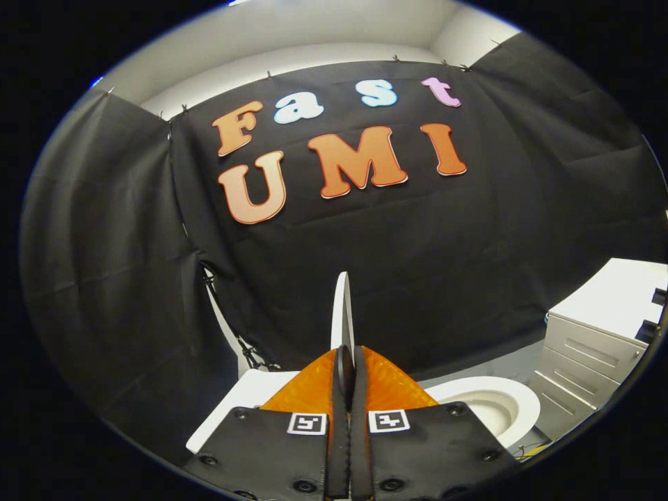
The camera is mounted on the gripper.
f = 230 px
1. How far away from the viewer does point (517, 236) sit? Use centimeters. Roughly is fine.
90 centimeters, roughly.
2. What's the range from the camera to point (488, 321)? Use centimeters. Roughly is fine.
Looks like 95 centimeters.
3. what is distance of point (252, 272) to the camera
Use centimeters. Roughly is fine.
It's 105 centimeters away.
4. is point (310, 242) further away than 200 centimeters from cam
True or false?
False.
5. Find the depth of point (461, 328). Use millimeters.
It's roughly 970 millimeters from the lens.
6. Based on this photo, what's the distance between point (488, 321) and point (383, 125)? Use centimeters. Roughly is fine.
The distance is about 125 centimeters.
